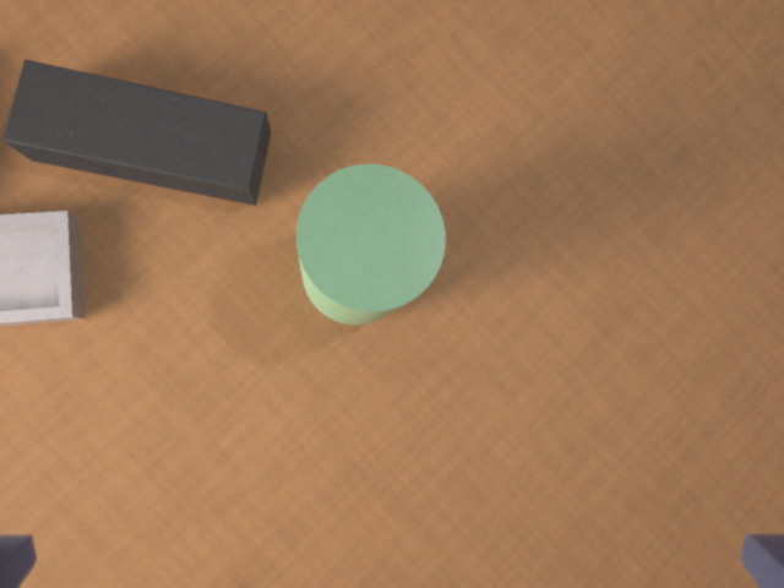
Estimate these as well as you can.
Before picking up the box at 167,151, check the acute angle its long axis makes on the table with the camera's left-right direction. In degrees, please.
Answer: 10°
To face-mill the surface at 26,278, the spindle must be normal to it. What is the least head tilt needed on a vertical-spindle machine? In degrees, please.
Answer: 0°
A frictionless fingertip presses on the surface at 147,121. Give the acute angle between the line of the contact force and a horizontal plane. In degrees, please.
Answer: 90°
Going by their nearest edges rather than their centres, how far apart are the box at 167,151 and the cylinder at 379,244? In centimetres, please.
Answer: 3.0 cm
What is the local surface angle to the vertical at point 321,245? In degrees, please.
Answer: 90°
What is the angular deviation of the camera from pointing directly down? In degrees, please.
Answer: 10°
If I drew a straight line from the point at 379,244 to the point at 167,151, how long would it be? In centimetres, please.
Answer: 10.9 cm
